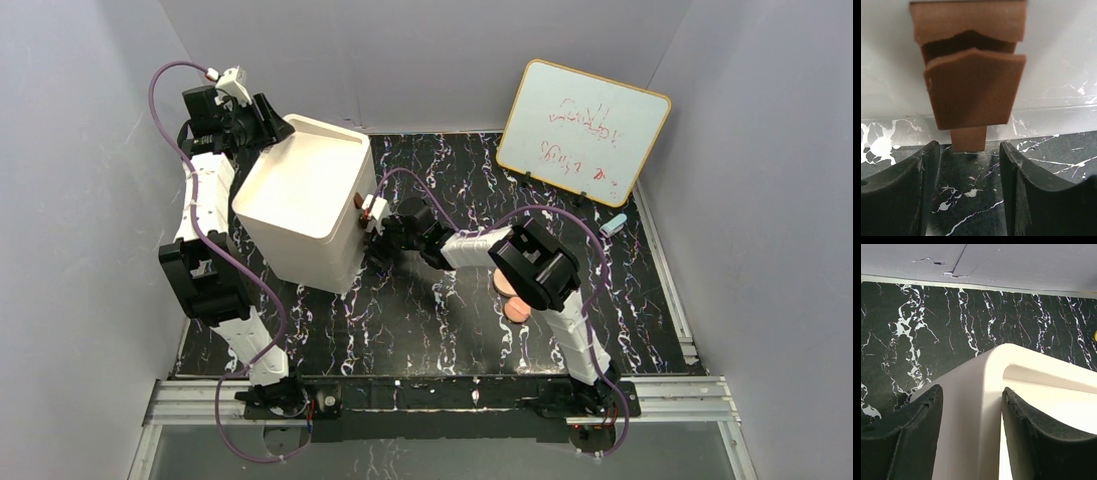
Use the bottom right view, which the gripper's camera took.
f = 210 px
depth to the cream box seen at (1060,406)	216 mm.
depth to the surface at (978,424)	124 mm.
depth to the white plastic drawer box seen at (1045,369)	169 mm.
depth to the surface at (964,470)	124 mm.
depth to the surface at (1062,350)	559 mm.
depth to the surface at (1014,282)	521 mm.
